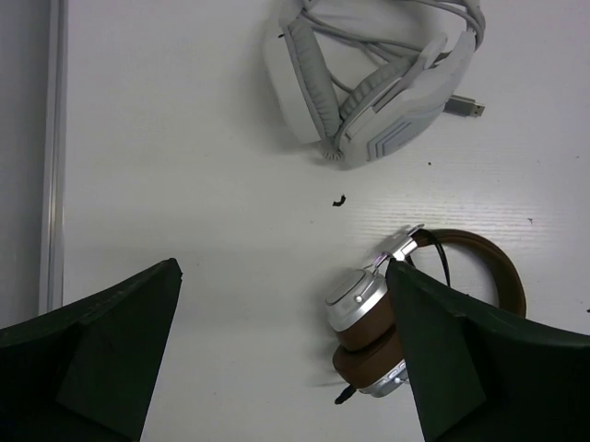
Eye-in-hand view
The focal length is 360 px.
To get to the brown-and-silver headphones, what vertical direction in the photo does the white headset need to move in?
Down

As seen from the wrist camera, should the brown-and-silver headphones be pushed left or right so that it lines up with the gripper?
Left

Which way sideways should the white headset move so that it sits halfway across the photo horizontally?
Left

